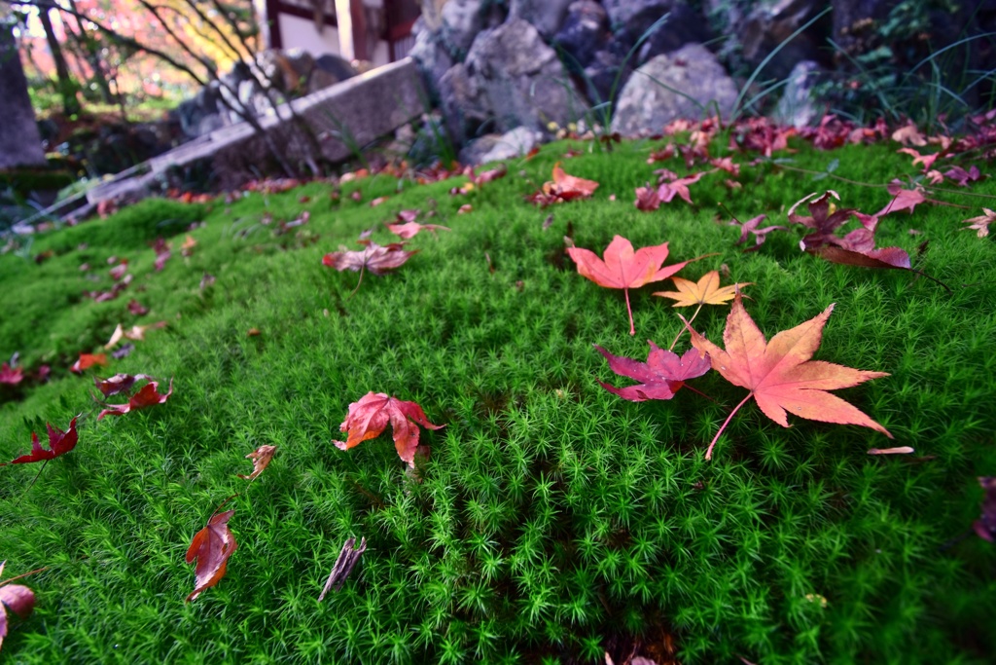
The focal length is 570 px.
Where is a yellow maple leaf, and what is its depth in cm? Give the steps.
Location: (701, 291)
Edges: (654, 294), (752, 282)
Size in the image = sqrt((752 - 654)^2 + (294 - 282)^2) = 99 px
True size ≈ 4.2 cm
Distance = focal length * true size / size in the image = 570 * 4.2 / 99 = 24.2 cm
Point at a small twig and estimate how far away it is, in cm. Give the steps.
Location: (343, 566)
Edges: (320, 601), (362, 537)
Size in the image = sqrt((362 - 320)^2 + (601 - 537)^2) = 77 px
True size ≈ 2.4 cm
Distance = focal length * true size / size in the image = 570 * 2.4 / 77 = 17.8 cm
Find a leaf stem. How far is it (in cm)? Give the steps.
Location: (725, 424)
Edges: (705, 458), (751, 390)
Size in the image = sqrt((751 - 705)^2 + (458 - 390)^2) = 82 px
True size ≈ 2.6 cm
Distance = focal length * true size / size in the image = 570 * 2.6 / 82 = 18.1 cm
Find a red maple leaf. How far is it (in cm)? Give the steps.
Location: (784, 371)
Edges: (689, 329), (891, 434)
Size in the image = sqrt((891 - 689)^2 + (434 - 329)^2) = 228 px
True size ≈ 7.6 cm
Distance = focal length * true size / size in the image = 570 * 7.6 / 228 = 19.0 cm
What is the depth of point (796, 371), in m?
0.19
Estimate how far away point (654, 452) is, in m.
0.19
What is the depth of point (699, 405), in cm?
20.2
